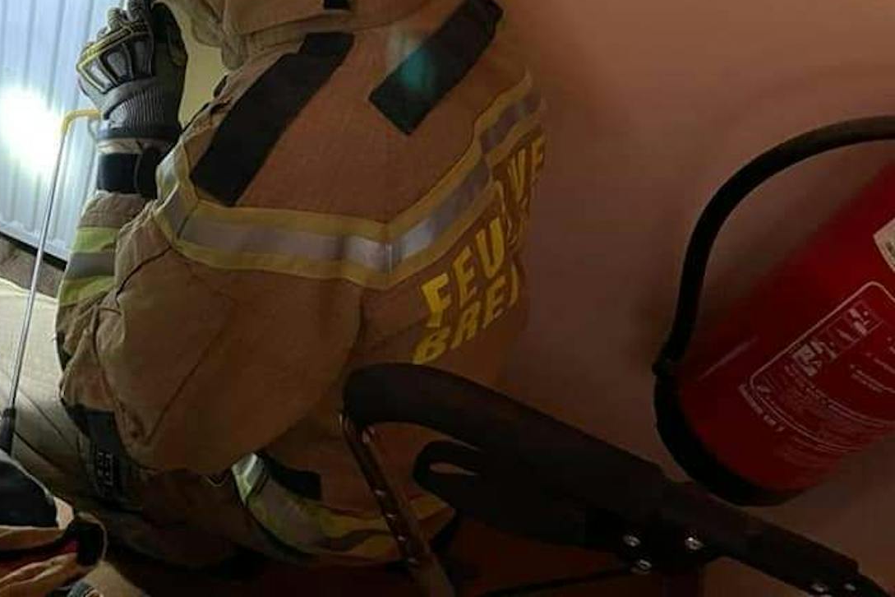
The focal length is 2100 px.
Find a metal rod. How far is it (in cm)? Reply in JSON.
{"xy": [39, 261], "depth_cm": 280.5}
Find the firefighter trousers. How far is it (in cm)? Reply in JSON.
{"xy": [47, 432], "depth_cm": 268.8}
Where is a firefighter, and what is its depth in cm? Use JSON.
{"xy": [271, 168], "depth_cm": 217.7}
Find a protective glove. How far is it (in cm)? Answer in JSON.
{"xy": [136, 92], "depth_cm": 250.2}
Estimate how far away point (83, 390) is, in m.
2.371
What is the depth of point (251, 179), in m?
2.179
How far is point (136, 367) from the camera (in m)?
2.296
